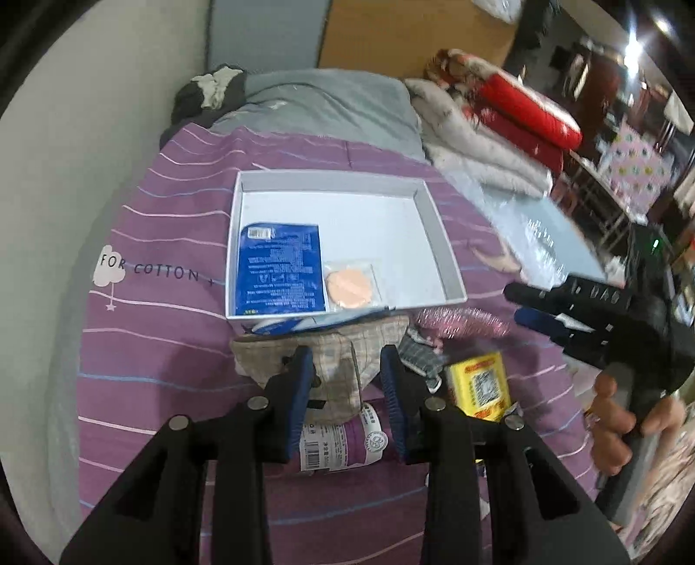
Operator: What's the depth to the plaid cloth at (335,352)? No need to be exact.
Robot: 16 cm
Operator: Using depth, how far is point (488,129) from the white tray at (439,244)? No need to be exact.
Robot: 55 cm
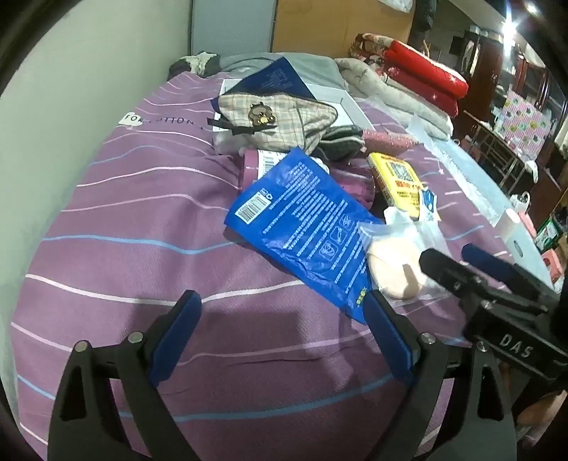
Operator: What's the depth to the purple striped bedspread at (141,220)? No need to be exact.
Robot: 15 cm
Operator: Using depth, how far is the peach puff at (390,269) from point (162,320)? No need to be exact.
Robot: 15 cm
